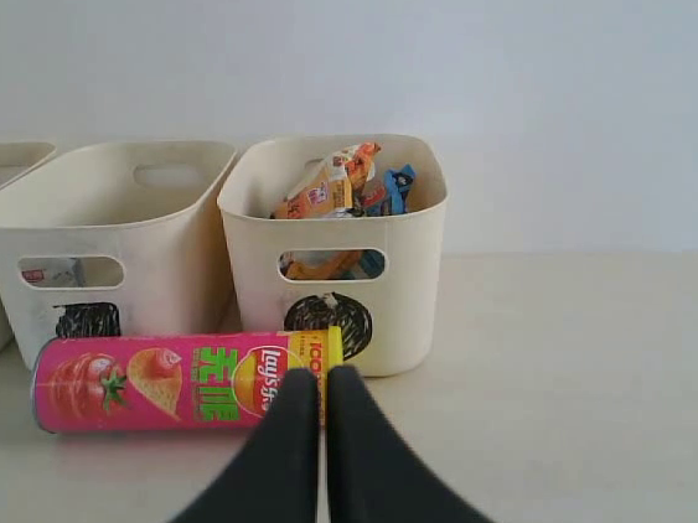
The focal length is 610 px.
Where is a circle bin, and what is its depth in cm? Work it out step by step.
Position in the image: (383, 314)
Opposite edges: (229, 255), (440, 255)
Size in the image = 440 − 229 = 211 px
Actual size ≈ 15.9 cm
Distance = focal length × actual size / size in the image = 610 × 15.9 / 211 = 46.0 cm
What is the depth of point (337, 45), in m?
0.599
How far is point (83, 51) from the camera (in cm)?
62.2
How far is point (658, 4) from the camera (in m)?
0.561
